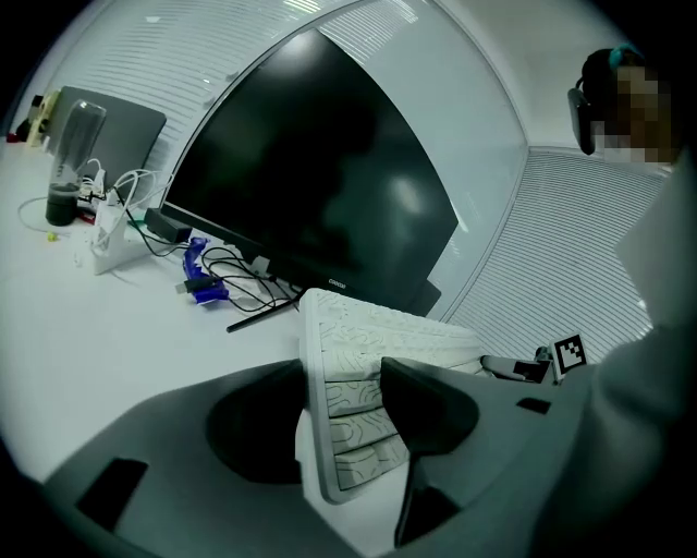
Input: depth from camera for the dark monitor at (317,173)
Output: about 22.4 cm
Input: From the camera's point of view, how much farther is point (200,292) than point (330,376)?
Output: about 9.8 cm
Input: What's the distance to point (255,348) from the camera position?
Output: about 20.9 cm
